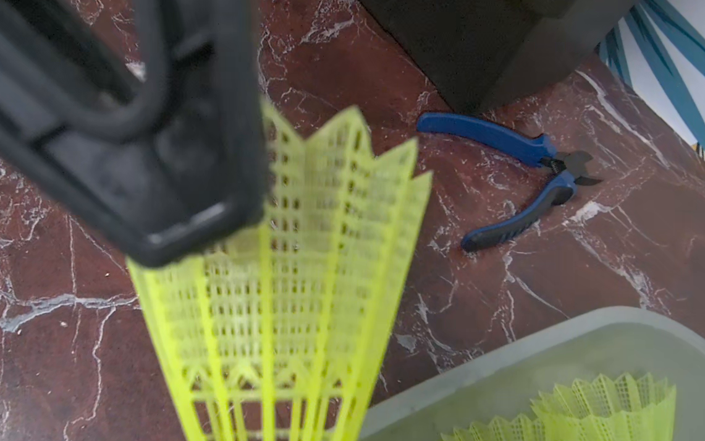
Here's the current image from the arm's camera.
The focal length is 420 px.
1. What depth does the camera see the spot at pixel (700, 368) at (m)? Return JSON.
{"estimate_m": 0.256}
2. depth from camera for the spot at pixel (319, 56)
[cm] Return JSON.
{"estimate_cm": 39.1}
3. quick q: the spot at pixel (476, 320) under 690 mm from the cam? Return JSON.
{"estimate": true}
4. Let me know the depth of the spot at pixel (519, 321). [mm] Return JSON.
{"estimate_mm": 306}
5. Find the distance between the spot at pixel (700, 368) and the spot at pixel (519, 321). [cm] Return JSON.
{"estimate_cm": 8.7}
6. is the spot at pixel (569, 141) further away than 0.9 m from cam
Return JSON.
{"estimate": false}
